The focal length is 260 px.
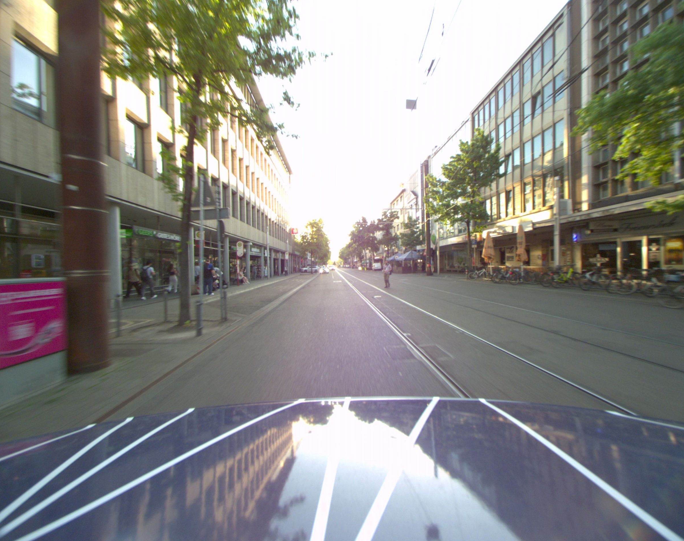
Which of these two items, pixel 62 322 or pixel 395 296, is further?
pixel 395 296

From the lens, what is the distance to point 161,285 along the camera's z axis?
17043mm

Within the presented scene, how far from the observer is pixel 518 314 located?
804 centimetres

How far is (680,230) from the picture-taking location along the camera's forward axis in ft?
36.5

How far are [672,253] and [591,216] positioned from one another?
3499 millimetres

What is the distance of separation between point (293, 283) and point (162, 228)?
11.7 metres

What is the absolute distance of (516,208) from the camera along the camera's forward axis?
23.4 metres

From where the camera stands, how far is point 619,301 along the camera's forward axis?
910cm

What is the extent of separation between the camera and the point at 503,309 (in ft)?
29.5

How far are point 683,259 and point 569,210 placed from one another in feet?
17.9

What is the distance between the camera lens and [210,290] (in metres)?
13.2

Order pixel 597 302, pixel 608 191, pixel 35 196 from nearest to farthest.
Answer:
pixel 35 196 → pixel 597 302 → pixel 608 191

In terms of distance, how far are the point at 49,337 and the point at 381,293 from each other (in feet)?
40.7

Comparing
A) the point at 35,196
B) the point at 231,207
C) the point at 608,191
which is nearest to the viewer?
the point at 35,196

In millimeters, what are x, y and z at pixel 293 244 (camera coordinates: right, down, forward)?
(-9434, -5102, 50403)

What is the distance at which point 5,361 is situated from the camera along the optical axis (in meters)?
3.04

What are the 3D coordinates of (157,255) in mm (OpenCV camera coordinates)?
(-13497, -1143, 19321)

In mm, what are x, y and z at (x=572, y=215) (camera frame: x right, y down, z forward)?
(13878, -3324, 15368)

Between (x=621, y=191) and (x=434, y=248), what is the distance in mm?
18662

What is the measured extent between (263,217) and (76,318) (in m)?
27.1

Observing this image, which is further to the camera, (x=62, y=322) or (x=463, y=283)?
(x=463, y=283)

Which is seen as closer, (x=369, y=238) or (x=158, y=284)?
(x=158, y=284)

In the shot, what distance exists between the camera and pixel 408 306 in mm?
10151
